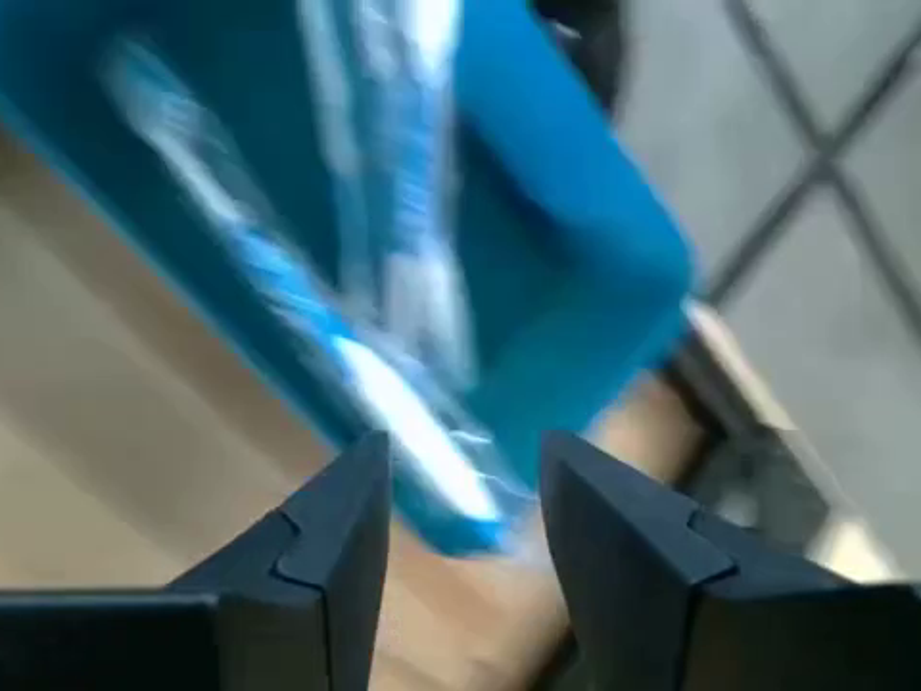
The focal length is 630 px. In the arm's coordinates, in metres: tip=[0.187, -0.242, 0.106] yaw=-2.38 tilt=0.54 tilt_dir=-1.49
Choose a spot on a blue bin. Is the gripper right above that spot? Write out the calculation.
Blue bin: at (570, 246)
Where the gripper would land: (330, 415)
Error right in the picture ≈ 0.083 m
Error up in the picture ≈ 0.061 m
Picture right, in the arm's axes = (cos(yaw), sin(yaw)) = (cos(-2.38), sin(-2.38)) = (-0.724, -0.690)
Picture up, in the arm's axes = (-sin(yaw), cos(yaw)) = (0.690, -0.724)
Move = error right × picture right + error up × picture up = 0.083 × (-0.724, -0.690) + 0.061 × (0.690, -0.724) = (-0.018, -0.101) m
New position = tip + move = (0.187, -0.242) + (-0.018, -0.101) = (0.169, -0.343) m
Distance to move = √((-0.018)² + (-0.101)²) = 0.103 m
Lined up (within 0.02 m)? 0.103 ≥ 0.02, so no
